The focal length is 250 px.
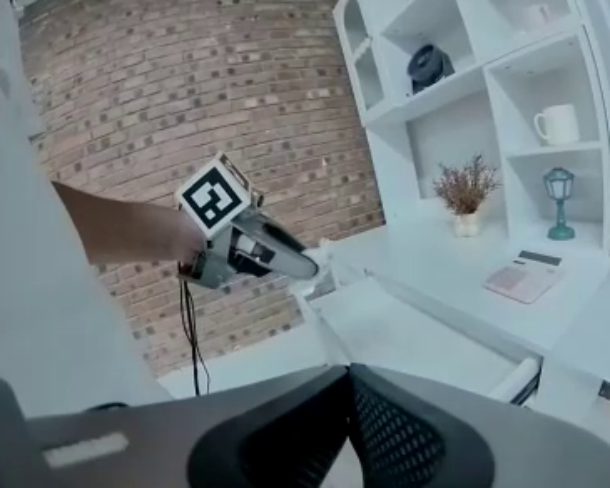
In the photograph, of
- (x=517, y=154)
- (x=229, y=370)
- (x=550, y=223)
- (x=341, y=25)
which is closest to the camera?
(x=517, y=154)

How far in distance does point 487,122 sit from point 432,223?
47.5 centimetres

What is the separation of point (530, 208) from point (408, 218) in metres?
0.65

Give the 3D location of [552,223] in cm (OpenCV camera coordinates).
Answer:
(74.4, -6.8, 54.6)

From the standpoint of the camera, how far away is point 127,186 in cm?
104.9

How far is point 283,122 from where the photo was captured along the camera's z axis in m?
1.18

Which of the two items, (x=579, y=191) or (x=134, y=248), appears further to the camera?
(x=579, y=191)

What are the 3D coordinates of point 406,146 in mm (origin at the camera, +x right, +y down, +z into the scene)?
(513, -513, 1186)

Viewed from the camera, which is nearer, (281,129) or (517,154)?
(517,154)

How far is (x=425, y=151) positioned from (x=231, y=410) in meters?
1.33

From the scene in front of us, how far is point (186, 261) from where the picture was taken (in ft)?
1.08

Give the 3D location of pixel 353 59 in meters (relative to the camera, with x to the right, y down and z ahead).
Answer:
(0.196, -0.868, 1.019)

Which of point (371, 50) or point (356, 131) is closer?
point (371, 50)

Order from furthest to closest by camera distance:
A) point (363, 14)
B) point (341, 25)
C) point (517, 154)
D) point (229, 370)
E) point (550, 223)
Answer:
point (229, 370)
point (341, 25)
point (363, 14)
point (550, 223)
point (517, 154)

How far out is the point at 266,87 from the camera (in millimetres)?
1131

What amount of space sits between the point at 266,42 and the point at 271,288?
4.062 ft

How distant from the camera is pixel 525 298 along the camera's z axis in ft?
1.09

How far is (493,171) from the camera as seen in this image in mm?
789

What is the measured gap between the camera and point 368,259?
2.757 feet

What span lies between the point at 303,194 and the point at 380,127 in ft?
1.66

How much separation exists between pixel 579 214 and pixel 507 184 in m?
0.32

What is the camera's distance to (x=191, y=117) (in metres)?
1.07

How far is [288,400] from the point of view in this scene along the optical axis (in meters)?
0.08
